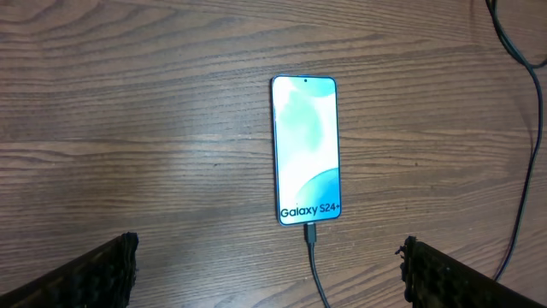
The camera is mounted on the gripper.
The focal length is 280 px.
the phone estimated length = 156 millimeters
